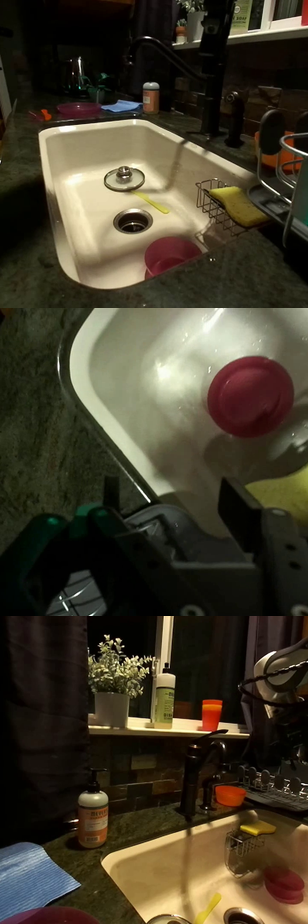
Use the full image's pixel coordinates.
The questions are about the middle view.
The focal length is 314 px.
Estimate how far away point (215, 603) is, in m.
0.082
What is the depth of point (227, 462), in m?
0.545
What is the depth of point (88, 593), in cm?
41.6
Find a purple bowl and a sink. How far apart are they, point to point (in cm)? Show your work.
Purple bowl: pixel (250, 395), depth ≈ 49.3 cm
Sink: pixel (117, 378), depth ≈ 47.9 cm
Offset in the image plane ≈ 21.0 cm
Depth offset = 49.3 - 47.9 = 1.4 cm
Total distance = sqrt(offset in the image plane^2 + depth offset^2) = sqrt(21.0^2 + 1.4^2) = 21.0 cm
